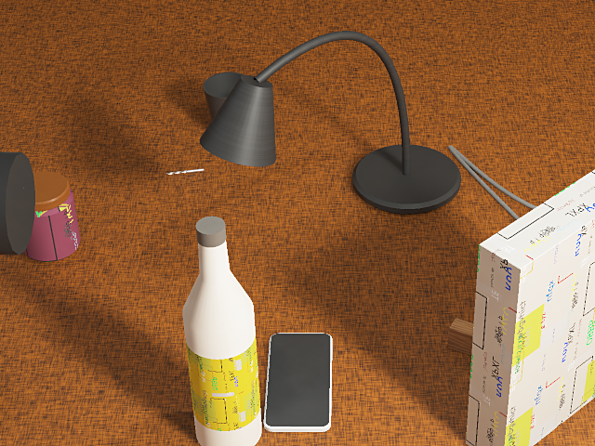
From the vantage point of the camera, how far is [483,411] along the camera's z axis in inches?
58.04

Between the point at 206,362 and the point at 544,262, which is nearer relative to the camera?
the point at 544,262

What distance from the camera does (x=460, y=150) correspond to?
1.981 m

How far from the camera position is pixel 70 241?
1799 mm

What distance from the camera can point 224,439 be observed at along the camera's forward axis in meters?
1.512

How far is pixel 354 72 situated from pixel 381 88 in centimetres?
6.5

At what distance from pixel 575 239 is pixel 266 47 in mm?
971

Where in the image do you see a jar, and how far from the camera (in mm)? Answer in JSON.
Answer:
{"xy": [53, 219], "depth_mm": 1762}

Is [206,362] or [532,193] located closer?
[206,362]

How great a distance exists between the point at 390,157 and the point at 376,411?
0.484m

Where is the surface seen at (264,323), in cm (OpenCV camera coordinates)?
(-4.1, 12.7, 170.0)

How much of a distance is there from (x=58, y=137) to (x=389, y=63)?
1.835ft

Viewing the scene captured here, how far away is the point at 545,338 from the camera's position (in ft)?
4.669

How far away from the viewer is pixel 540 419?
4.941 feet

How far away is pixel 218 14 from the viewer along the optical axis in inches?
91.40

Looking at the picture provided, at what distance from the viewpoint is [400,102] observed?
1.821m

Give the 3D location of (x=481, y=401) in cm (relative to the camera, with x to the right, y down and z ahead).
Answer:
(19.9, 19.4, 147.0)

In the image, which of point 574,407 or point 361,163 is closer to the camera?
point 574,407
